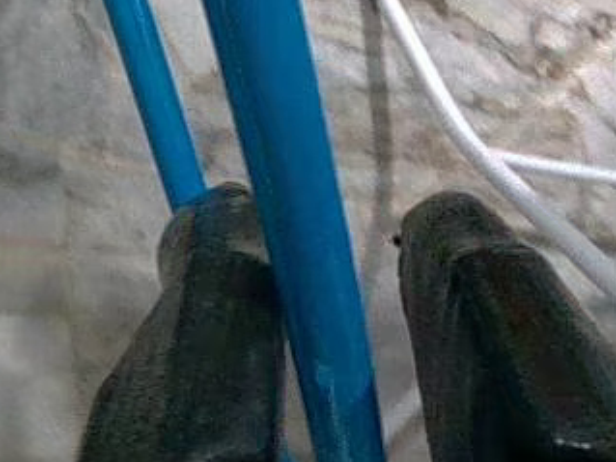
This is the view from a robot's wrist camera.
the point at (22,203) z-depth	79 centimeters.
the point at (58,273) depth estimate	81 centimeters.
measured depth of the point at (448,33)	96 centimeters.
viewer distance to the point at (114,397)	7 centimeters.
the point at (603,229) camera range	108 centimeters.
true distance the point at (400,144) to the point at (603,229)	34 centimeters.
